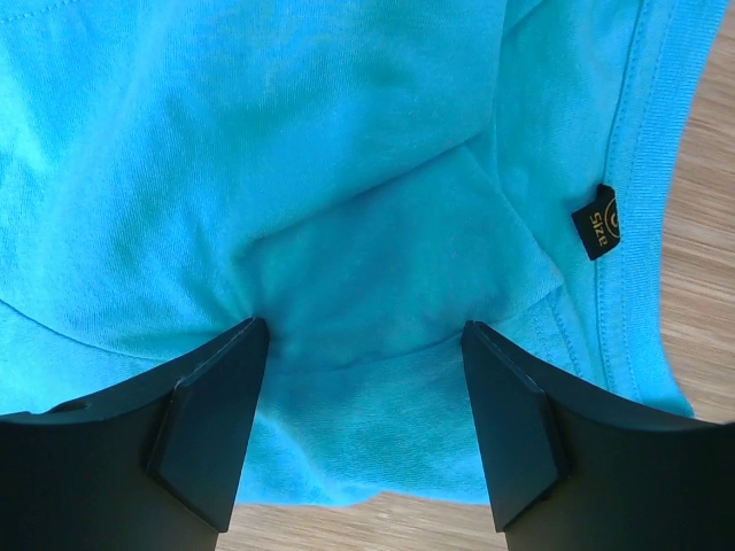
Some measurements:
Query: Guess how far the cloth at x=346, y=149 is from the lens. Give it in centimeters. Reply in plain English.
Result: The cloth at x=346, y=149 sits 12.8 cm from the camera.
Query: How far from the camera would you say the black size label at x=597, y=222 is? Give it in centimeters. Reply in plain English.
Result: The depth of the black size label at x=597, y=222 is 13.6 cm.
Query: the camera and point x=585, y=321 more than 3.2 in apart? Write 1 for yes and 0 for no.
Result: 1
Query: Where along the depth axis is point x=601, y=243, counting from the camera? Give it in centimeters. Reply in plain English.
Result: The range from the camera to point x=601, y=243 is 14.0 cm.
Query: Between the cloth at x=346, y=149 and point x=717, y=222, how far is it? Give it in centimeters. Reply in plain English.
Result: Straight-line distance, point x=717, y=222 to the cloth at x=346, y=149: 12.3 cm.
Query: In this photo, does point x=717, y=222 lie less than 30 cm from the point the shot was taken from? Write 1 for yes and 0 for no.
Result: 1
